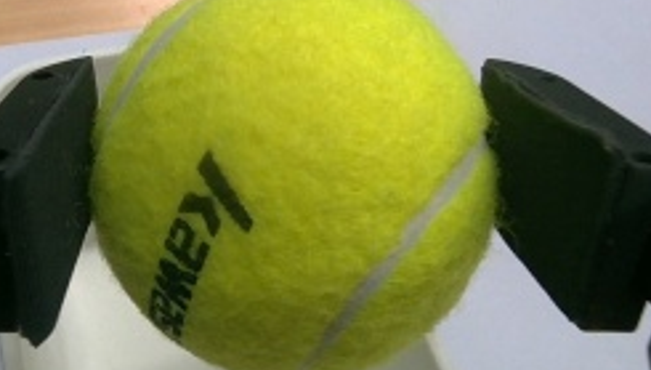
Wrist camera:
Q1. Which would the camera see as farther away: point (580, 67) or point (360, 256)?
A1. point (580, 67)

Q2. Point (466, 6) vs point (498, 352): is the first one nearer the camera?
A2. no

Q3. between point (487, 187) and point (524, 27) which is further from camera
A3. point (524, 27)

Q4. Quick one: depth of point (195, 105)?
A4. roughly 6.3 cm

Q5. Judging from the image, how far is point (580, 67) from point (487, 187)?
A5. roughly 31.3 cm

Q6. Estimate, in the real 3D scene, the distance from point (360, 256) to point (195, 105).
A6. roughly 2.5 cm

